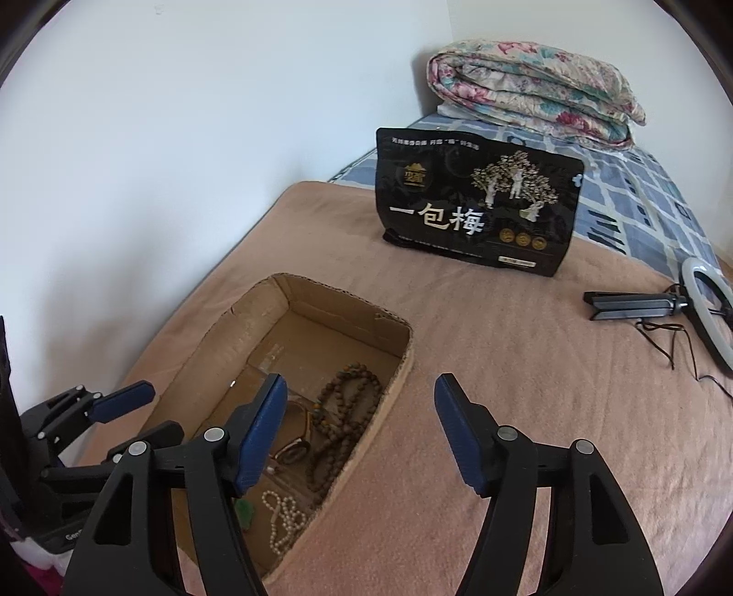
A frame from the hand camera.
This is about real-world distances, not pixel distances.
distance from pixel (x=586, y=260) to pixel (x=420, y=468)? A string stretched from pixel (x=586, y=260) to pixel (x=420, y=468) would measure 33.7 centimetres.
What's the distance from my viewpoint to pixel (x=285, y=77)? Pixel (x=285, y=77) appears at a camera distance of 37.7 centimetres.
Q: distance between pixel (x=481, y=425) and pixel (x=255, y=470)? A string stretched from pixel (x=481, y=425) to pixel (x=255, y=470) would measure 7.3 centimetres.
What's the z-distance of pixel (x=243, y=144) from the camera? The camera is separated from pixel (x=243, y=144) by 38.2 centimetres.
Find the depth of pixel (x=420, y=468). From the lens, pixel (x=420, y=468) is about 19.9 centimetres away.
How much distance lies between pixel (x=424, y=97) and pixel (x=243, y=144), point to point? In the real scene, pixel (x=424, y=97) and pixel (x=243, y=144) are separated by 76.2 centimetres, point to point.
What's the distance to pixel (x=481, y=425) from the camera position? In camera coordinates, pixel (x=481, y=425) has a depth of 7.9 centimetres.
